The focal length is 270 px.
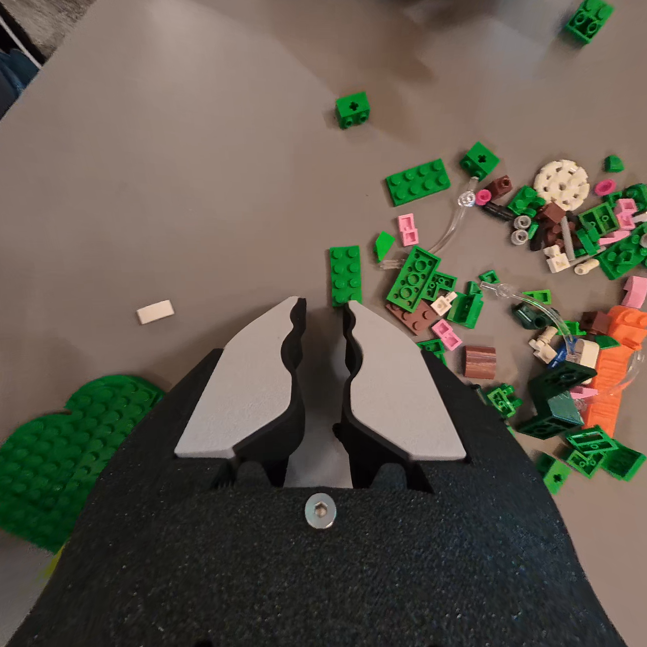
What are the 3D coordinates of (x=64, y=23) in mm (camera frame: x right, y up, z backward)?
(-809, 937, -848)

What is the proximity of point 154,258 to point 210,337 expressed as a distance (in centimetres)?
5.2

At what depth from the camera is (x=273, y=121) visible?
5.84 inches

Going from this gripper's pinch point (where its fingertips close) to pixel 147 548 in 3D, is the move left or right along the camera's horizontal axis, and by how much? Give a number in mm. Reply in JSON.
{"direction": "left", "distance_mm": 29}

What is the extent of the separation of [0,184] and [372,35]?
0.22 metres

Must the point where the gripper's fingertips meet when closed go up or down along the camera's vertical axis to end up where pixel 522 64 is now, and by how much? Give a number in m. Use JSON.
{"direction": "up", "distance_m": 0.134}

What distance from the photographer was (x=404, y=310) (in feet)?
0.48

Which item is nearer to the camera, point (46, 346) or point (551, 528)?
point (551, 528)

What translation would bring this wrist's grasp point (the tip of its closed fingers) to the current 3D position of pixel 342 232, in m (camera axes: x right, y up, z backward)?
(0.010, 0.040, -0.006)

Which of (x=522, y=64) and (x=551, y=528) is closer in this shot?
(x=551, y=528)

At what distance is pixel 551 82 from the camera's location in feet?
0.49

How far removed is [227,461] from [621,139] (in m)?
0.25

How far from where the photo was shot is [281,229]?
0.488ft

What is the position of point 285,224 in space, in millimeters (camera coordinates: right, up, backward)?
(-21, 54, -149)

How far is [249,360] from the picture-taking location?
8.8 centimetres

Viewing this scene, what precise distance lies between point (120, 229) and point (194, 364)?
0.272 feet

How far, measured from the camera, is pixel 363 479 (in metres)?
0.15

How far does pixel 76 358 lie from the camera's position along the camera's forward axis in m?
0.15

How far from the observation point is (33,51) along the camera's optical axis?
397 millimetres

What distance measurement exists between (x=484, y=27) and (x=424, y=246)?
0.13 metres

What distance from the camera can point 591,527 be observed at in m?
0.15

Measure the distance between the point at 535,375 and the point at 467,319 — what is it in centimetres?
5.3

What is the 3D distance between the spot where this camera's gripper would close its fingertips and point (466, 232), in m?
0.09

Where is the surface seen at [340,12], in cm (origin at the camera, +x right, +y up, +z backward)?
(1.0, 17.1, -14.9)
